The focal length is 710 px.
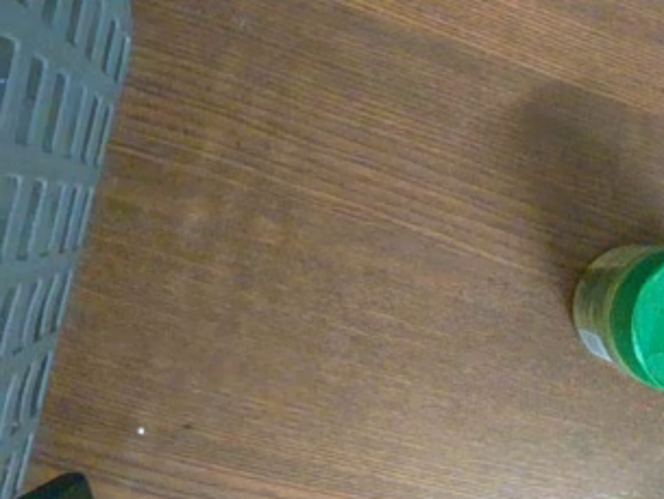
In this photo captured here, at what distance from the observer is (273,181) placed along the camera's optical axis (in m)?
0.372

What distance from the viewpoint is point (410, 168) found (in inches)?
14.57

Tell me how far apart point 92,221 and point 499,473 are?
0.809 feet

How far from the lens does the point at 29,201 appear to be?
0.869 ft

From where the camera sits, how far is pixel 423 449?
372 millimetres

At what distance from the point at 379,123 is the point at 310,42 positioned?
0.176 ft

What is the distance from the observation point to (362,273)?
371 millimetres

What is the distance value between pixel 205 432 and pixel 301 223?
0.383ft

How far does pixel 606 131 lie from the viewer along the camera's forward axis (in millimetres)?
367

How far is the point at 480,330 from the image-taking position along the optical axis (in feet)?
1.215

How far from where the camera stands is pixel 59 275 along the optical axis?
0.335 meters

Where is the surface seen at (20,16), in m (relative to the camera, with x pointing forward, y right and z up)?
(0.217, -0.086, 0.066)

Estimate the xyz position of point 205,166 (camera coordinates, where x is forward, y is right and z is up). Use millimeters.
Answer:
(372, -61, 41)

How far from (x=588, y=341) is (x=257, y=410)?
17.5 centimetres

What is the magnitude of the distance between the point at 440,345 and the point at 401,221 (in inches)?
2.71

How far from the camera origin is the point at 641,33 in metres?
0.366

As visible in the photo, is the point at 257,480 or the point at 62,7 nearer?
the point at 62,7

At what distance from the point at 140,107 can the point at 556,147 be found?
0.214 m

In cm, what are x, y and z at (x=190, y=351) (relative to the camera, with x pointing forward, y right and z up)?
(37.4, -6.9, -5.2)

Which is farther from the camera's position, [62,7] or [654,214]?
[654,214]
